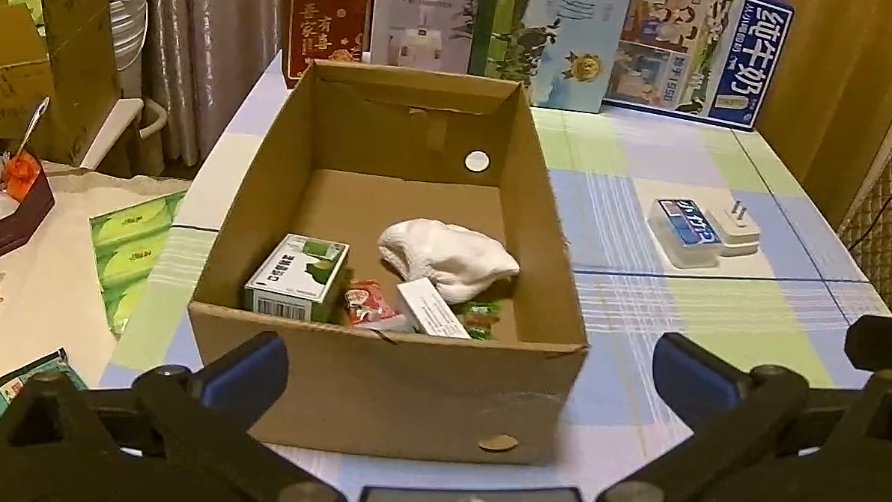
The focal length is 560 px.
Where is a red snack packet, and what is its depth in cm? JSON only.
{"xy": [367, 307], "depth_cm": 43.1}
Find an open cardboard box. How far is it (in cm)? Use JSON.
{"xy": [382, 386], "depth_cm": 29.1}
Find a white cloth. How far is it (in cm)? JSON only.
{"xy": [449, 251], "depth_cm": 45.3}
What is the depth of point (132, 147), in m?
1.348
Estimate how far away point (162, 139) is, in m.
1.684
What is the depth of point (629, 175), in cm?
69.1
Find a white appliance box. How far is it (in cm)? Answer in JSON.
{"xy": [423, 11], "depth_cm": 69.9}
